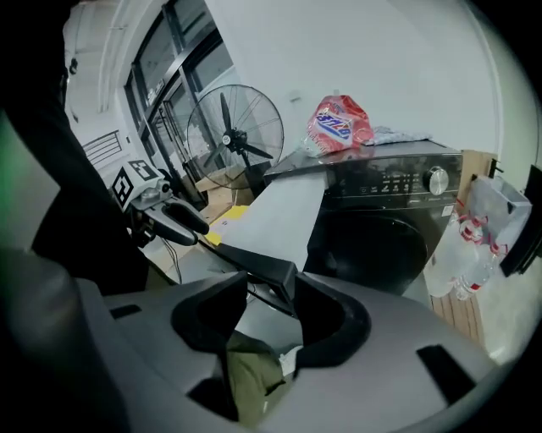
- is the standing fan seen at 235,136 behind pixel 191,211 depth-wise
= yes
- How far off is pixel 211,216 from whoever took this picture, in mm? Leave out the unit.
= 1255
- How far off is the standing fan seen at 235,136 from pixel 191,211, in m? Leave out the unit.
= 0.808
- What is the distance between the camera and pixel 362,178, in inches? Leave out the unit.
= 10.5
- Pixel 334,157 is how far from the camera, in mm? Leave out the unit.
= 318
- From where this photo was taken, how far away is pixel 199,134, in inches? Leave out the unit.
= 64.2
